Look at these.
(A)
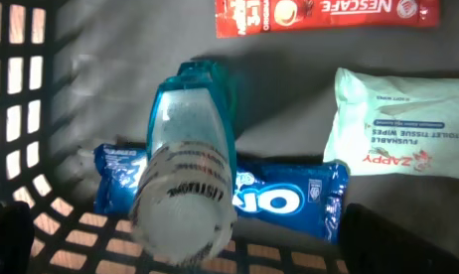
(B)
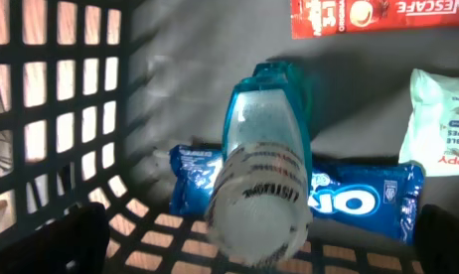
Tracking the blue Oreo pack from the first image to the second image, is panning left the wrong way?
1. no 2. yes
2.
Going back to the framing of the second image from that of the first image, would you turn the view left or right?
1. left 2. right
1.
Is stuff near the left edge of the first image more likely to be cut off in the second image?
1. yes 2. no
2.
